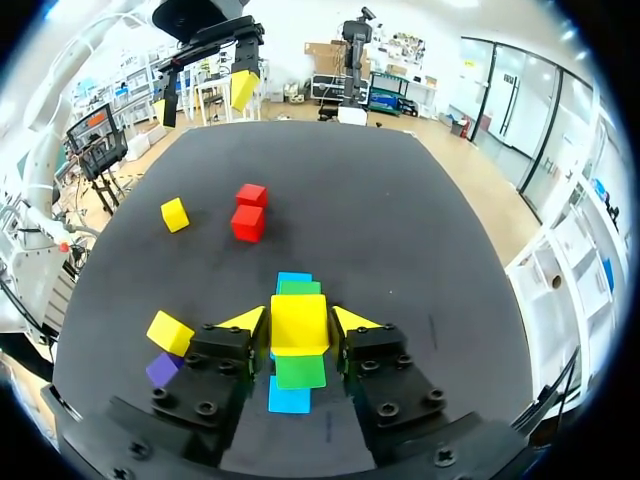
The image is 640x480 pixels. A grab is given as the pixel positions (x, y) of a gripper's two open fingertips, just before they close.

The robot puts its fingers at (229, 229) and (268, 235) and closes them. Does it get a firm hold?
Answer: Yes

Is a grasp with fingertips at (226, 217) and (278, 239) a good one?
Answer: Yes

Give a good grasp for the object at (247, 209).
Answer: [[226, 221], [276, 234]]

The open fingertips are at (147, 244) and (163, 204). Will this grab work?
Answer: No

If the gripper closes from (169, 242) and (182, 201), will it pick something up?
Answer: Yes

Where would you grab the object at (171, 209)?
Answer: [[161, 227], [193, 211]]

